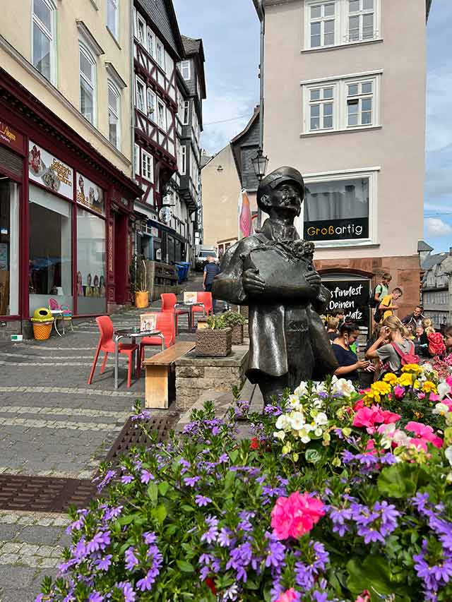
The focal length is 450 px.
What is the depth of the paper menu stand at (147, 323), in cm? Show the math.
Edges: (151, 312), (151, 331)
Real size ~ 28.2 cm
Apparent size = 331 - 312 = 19 px
Depth = focal length * real size / apparent size = 450 * 28.2 / 19 = 667.9 cm
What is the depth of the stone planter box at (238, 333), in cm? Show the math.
Edges: (237, 324), (237, 345)
Real size ~ 31.2 cm
Apparent size = 345 - 324 = 21 px
Depth = focal length * real size / apparent size = 450 * 31.2 / 21 = 668.6 cm
